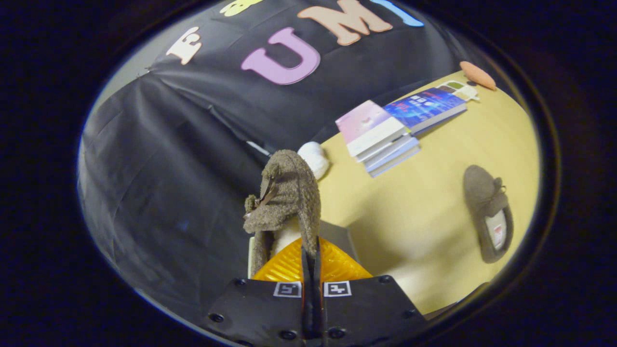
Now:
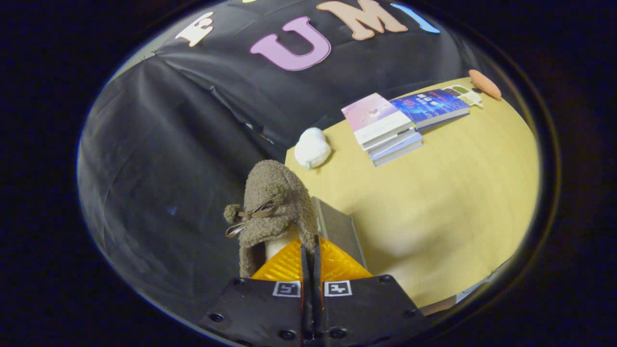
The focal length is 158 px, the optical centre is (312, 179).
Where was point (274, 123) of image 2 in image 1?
[275, 139]
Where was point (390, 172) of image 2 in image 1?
[388, 182]
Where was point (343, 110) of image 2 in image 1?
[337, 121]
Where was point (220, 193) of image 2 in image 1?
[224, 210]
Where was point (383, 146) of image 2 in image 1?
[378, 156]
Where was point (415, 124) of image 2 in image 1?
[410, 128]
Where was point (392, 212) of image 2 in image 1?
[391, 224]
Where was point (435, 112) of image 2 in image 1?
[430, 113]
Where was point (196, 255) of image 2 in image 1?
[202, 269]
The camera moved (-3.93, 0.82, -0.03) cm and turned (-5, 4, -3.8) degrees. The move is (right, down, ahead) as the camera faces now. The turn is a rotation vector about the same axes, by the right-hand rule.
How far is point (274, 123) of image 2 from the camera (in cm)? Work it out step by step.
Match in image 1: (275, 139)
Lens distortion: too large to triangulate
Estimated depth ~ 78.9 cm
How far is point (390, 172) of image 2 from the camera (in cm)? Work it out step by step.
Match in image 1: (388, 182)
Lens distortion: too large to triangulate
Estimated depth ~ 37.4 cm
